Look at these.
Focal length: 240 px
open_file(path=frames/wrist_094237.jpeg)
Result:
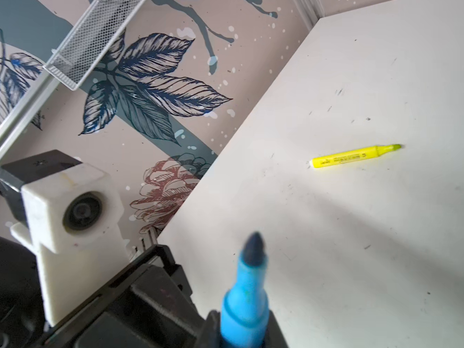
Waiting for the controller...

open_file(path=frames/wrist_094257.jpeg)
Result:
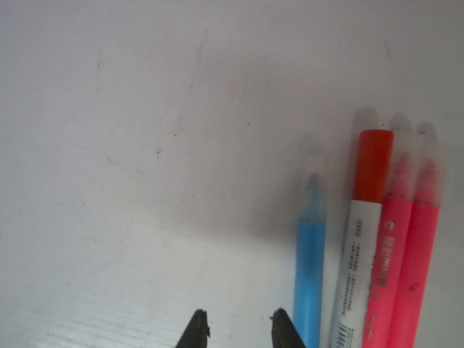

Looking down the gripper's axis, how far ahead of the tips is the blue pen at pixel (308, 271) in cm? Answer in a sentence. Measured along the approach axis, the fingertips are short of the blue pen at pixel (308, 271) by 3.8 centimetres.
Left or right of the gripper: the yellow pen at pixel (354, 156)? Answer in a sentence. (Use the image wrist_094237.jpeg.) The yellow pen at pixel (354, 156) is positioned to the gripper's right.
